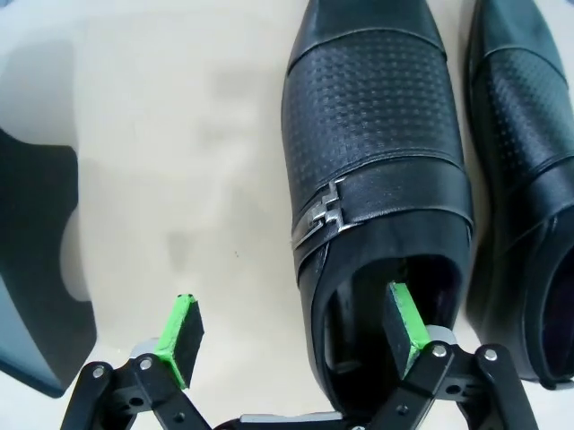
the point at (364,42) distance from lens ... 13 cm
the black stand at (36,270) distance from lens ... 16 cm
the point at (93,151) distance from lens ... 20 cm
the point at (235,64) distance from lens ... 18 cm
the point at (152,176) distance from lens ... 20 cm
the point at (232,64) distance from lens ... 18 cm
